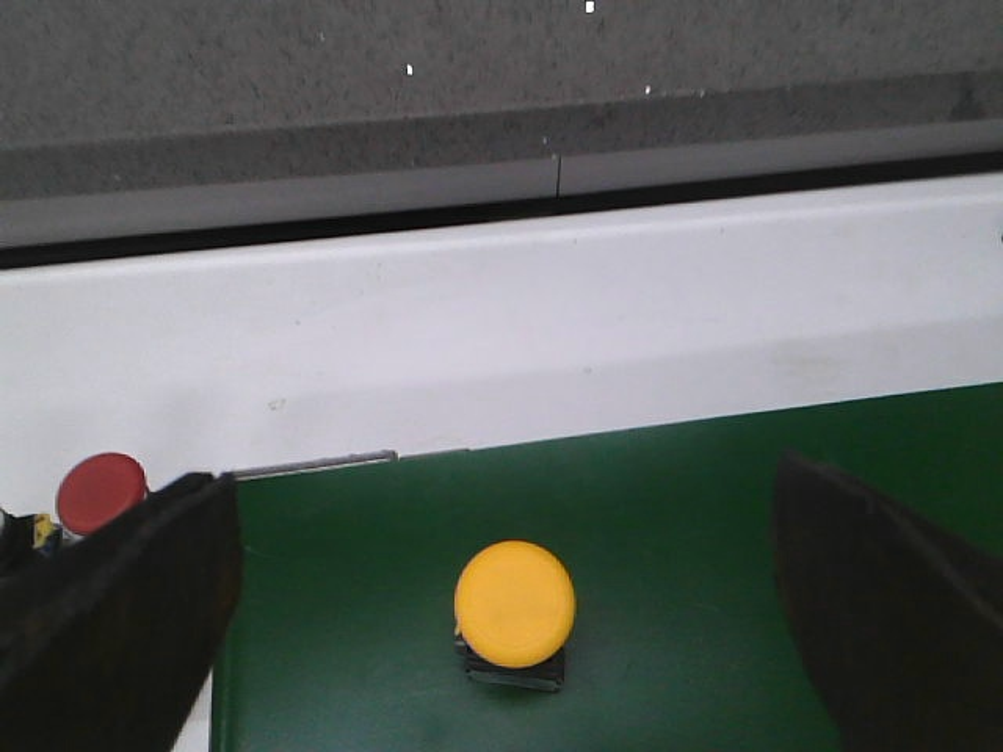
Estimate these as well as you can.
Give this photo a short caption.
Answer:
Gripper over a green surface
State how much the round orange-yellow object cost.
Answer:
I can't tell its price from the photo.
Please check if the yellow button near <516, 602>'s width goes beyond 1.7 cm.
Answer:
Yes.
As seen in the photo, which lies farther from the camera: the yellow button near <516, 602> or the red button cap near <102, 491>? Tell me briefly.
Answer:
My answer is the red button cap.
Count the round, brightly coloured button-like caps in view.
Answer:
Two
